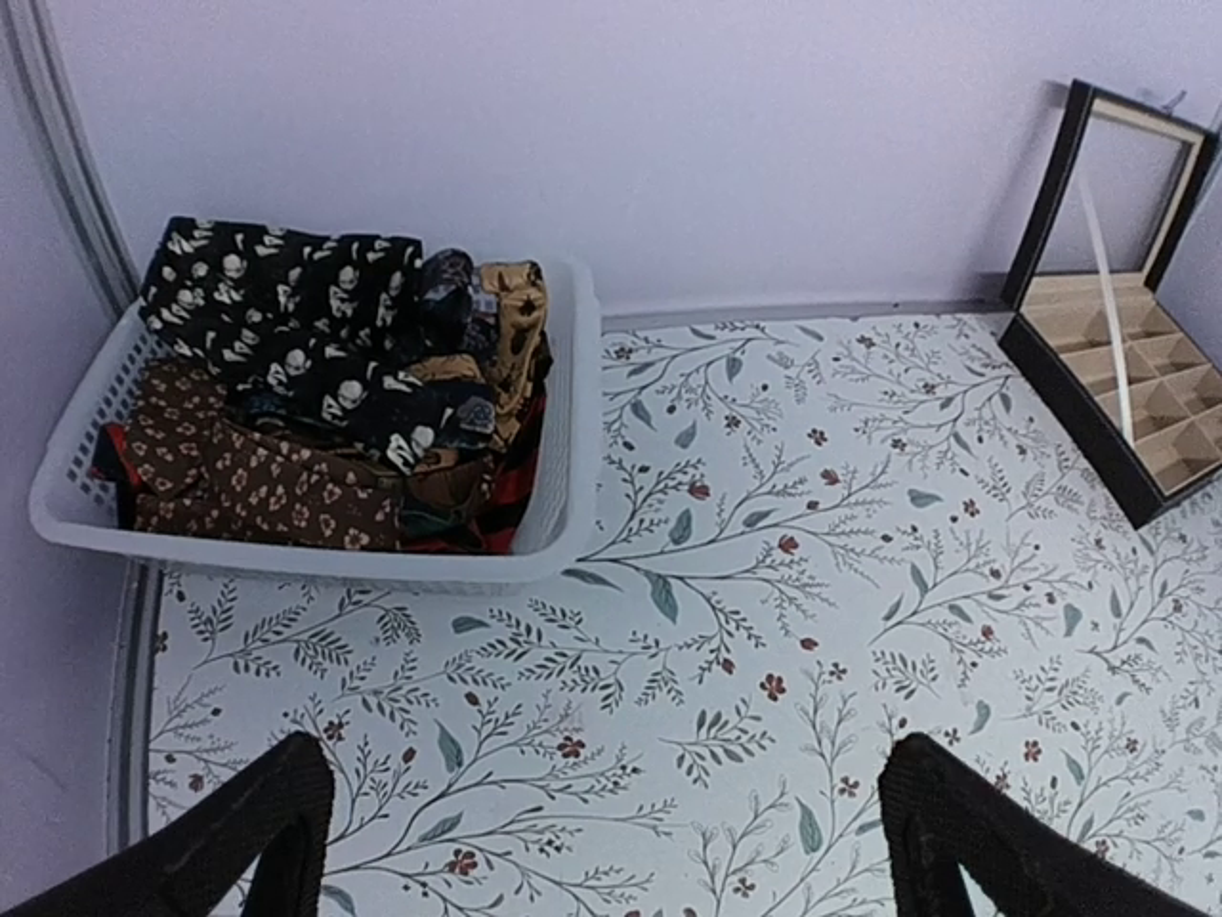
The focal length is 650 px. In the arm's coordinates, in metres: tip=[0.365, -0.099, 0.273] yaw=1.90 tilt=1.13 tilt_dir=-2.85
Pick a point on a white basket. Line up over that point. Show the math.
White basket: pixel (69, 505)
Going straight down, the gripper lands at: (564, 862)
Error right in the image ~ -0.319 m
Error up in the image ~ 0.148 m
Image right, in the arm's axes = (cos(yaw), sin(yaw)) = (cos(1.90), sin(1.90)) = (-0.323, 0.946)
Image up, in the arm's axes = (-sin(yaw), cos(yaw)) = (-0.946, -0.323)
Move = error right * image right + error up * image up = -0.319 * (-0.323, 0.946) + 0.148 * (-0.946, -0.323) = (-0.037, -0.350) m
Target = tip + move = (0.365, -0.099) + (-0.037, -0.350) = (0.328, -0.449) m
Length of the move = sqrt((-0.037)**2 + (-0.350)**2) = 0.352 m
Lined up to begin with (within 0.02 m)? 0.352 >= 0.02, so no
